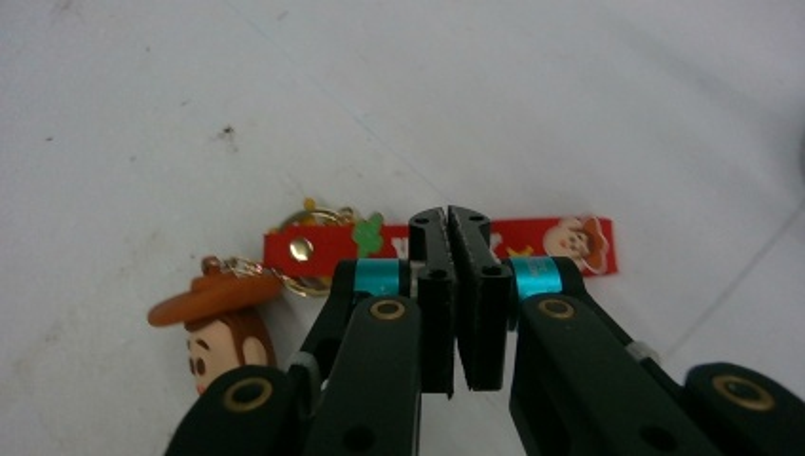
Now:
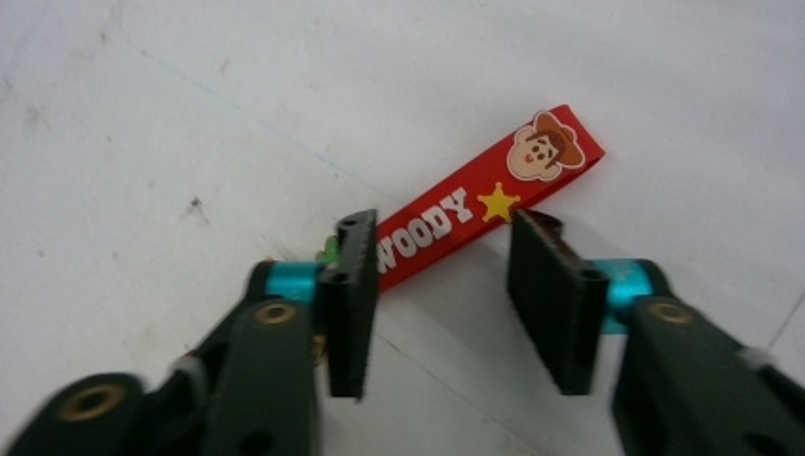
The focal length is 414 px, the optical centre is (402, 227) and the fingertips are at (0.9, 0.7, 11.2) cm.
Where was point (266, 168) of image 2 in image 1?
[304, 116]
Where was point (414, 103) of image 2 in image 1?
[452, 98]
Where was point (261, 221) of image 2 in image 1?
[289, 162]
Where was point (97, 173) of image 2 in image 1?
[128, 78]
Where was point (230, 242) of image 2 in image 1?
[256, 173]
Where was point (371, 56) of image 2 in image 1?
[421, 47]
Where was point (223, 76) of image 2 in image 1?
[278, 24]
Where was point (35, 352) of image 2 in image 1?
[25, 231]
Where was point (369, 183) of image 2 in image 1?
[398, 153]
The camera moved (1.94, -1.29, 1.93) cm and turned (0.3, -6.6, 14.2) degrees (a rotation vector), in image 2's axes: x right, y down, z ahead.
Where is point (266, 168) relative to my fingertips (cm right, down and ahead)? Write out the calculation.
Match in image 1: (304, 116)
Lens distortion: small
Without the rotation = (304, 116) rotated by (-0.3, 6.6, -14.2) degrees = (330, 142)
Parallax in x = 330 - 266 = 64 px
Pixels from centre = 330 - 402 = -72 px
Depth = (focal length * move right - pixels from centre * move ahead) / parallax = (414 * 1.94 - (-72) * 1.93) / 64 = (803.16 - (-138.96)) / 64 = 942.12 / 64 = 14.7 cm
Right of the camera = (x - centre x) * depth / focal length = (266 - 402) * 14.7 / 414 = -4.8 cm
Down from the camera = (y - centre y) * depth / focal length = (168 - 227) * 14.7 / 414 = -2.1 cm
From the fingertips = (right, down, depth) - fingertips = (-4.8, -2.1, 14.7) - (0.9, 0.7, 11.2) = (-5.7, -2.8, 3.5) cm
Between the fingers? no
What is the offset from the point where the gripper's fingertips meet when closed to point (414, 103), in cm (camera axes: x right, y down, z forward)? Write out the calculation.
Match in image 1: (452, 98)
Lens distortion: small
Without the rotation = (452, 98) rotated by (-0.3, 6.6, -14.2) degrees = (467, 84)
Parallax in x = 467 - 414 = 53 px
Pixels from centre = 467 - 402 = 65 px
Depth = (focal length * move right - pixels from centre * move ahead) / parallax = (414 * 1.94 - 65 * 1.93) / 53 = (803.16 - 125.45) / 53 = 677.71 / 53 = 12.8 cm
Right of the camera = (x - centre x) * depth / focal length = (414 - 402) * 12.8 / 414 = 0.4 cm
Down from the camera = (y - centre y) * depth / focal length = (103 - 227) * 12.8 / 414 = -3.8 cm
From the fingertips = (right, down, depth) - fingertips = (0.4, -3.8, 12.8) - (0.9, 0.7, 11.2) = (-0.5, -4.5, 1.6) cm
Between the fingers? no
